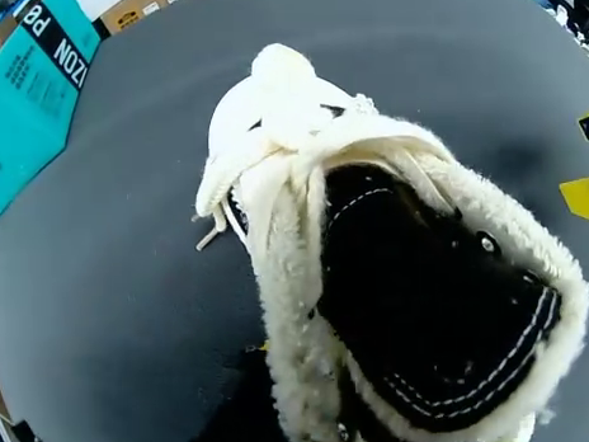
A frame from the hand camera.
less depth (the point at 418,31 vs the point at 205,401)	point at 205,401
the point at 211,342 distance from lens (m)	0.141
the point at 193,71 depth value (m)	0.201
the point at 173,108 distance from the point at 418,31 (m)	0.234
distance from camera to the point at 173,108 (m)	0.191
measured depth of the point at 198,386 (m)	0.134
